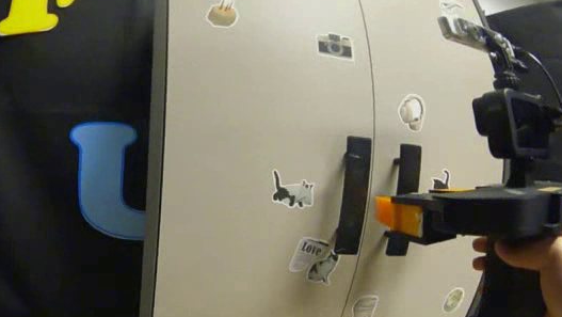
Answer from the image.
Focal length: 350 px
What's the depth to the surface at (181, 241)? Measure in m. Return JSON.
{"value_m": 0.373}
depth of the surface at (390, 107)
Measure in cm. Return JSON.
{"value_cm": 42.8}
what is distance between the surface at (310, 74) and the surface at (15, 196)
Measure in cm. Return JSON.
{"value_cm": 72.8}
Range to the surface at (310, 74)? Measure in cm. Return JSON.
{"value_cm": 40.6}
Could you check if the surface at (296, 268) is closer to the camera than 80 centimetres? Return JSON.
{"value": true}
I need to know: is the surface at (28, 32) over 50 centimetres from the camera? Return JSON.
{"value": true}
